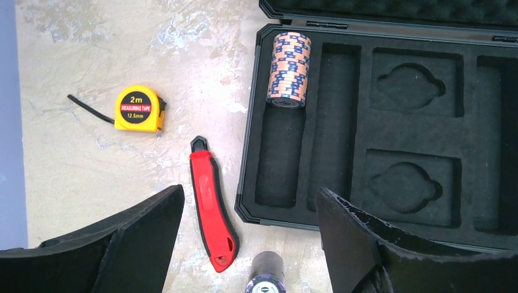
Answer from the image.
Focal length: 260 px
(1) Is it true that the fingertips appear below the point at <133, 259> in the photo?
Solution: no
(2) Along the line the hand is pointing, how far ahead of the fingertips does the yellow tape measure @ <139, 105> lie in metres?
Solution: 0.170 m
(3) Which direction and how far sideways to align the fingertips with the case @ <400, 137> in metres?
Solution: right 0.146 m
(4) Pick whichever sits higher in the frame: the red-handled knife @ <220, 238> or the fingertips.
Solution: the fingertips
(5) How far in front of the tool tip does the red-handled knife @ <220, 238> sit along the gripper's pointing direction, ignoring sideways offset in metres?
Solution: 0.044 m
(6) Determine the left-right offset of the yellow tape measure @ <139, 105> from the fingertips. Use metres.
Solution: left 0.142 m
